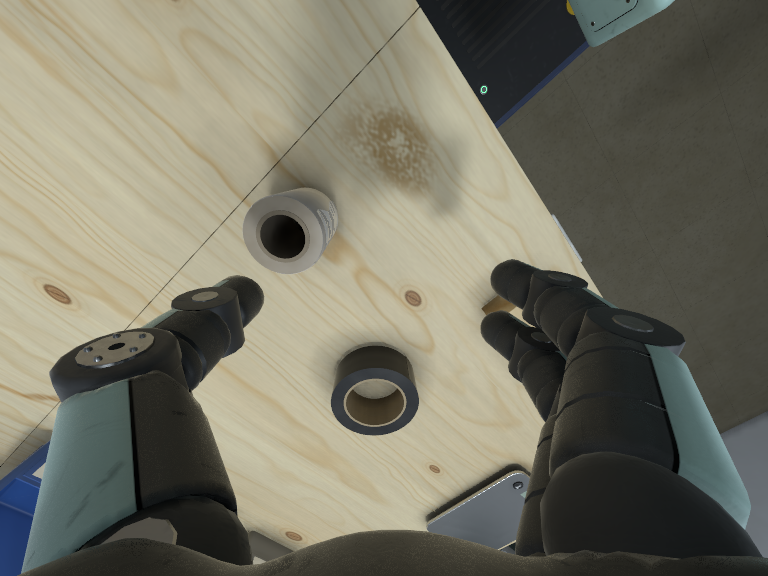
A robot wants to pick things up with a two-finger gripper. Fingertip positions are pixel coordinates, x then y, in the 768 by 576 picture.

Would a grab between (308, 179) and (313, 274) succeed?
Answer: Yes

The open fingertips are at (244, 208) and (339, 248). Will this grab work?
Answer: Yes

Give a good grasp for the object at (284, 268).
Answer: [[259, 187], [323, 266]]

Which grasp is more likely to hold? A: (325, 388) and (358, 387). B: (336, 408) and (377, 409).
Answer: A

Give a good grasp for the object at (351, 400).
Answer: [[391, 391], [420, 393]]

